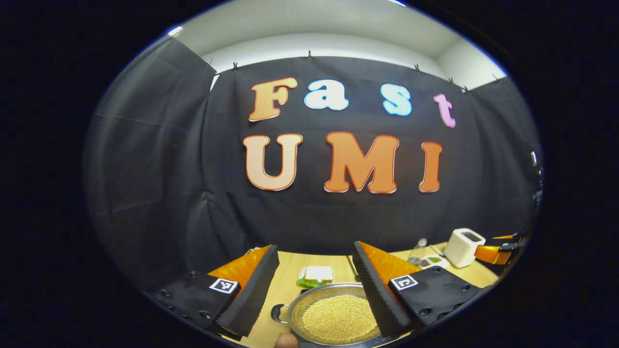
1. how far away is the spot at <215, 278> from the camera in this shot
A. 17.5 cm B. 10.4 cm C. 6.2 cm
C
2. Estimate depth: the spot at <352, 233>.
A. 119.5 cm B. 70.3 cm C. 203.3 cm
B
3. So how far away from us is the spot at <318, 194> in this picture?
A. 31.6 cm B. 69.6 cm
B
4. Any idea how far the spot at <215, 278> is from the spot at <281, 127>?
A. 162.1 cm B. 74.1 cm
B
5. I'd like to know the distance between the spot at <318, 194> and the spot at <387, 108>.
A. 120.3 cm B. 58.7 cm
B
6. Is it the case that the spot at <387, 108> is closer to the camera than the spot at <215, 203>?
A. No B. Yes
B
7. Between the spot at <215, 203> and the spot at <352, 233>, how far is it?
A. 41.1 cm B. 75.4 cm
B
